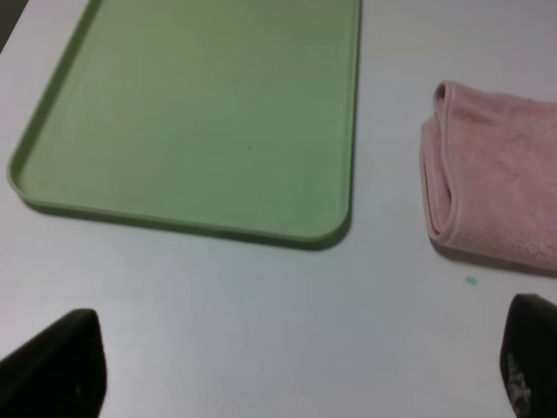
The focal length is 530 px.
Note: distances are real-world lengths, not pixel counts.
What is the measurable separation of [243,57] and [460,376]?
12.90 inches

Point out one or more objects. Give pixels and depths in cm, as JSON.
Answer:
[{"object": "green tray", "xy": [201, 114], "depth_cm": 45.2}]

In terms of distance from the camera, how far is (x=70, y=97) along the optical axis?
453mm

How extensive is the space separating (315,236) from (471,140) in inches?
6.05

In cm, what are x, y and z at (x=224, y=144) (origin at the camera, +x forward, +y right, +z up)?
(43.7, -4.8, 5.6)

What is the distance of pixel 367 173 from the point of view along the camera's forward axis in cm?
43.4

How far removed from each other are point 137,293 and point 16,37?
0.942 ft

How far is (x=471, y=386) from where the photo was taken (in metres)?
0.347

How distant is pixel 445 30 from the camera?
21.23 inches

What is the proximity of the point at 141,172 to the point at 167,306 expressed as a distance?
0.377 feet

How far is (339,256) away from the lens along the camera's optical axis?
39.1cm

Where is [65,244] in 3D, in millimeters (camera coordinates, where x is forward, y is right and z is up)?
(381, -155, -23)

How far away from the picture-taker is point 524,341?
100 millimetres

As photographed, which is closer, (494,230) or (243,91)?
(494,230)

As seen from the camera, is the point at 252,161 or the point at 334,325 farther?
the point at 252,161

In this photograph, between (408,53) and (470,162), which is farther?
(408,53)

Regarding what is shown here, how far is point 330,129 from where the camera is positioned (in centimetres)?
45.3

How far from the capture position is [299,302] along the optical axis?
369 millimetres
